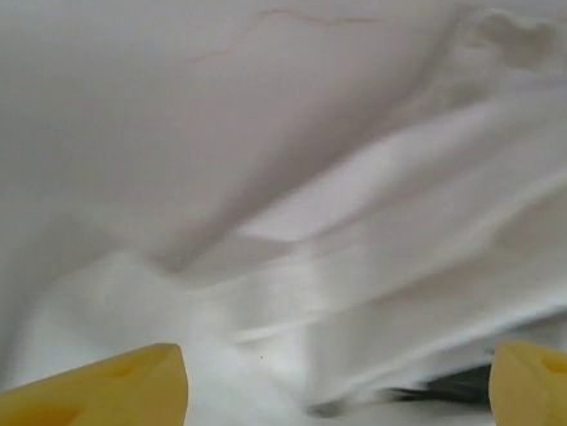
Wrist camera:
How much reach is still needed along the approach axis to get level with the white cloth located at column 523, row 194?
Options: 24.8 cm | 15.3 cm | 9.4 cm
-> 9.4 cm
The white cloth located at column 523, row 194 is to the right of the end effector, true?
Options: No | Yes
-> Yes
